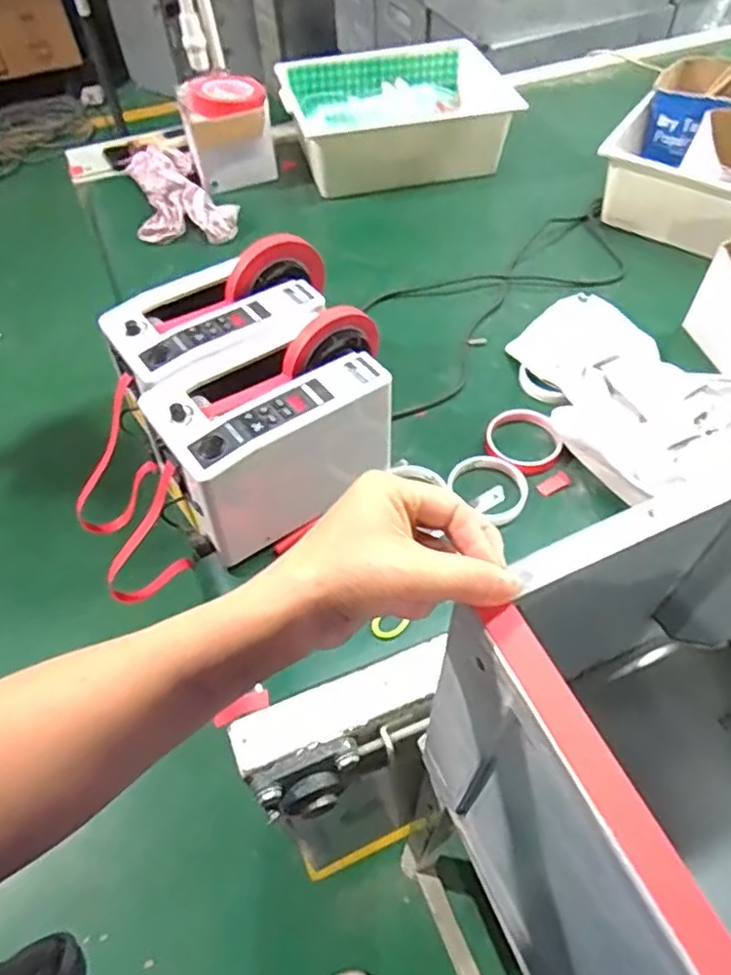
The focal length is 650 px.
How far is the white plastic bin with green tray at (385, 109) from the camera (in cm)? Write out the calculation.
Edge pixels: (299, 136), (527, 103)
True size ≈ 40.9 cm
Apparent size = √((527 − 299)² + (136 − 103)²) = 230 px
Depth = focal length × true size ÷ apparent size = 650 × 40.9 ÷ 230 = 115.6 cm
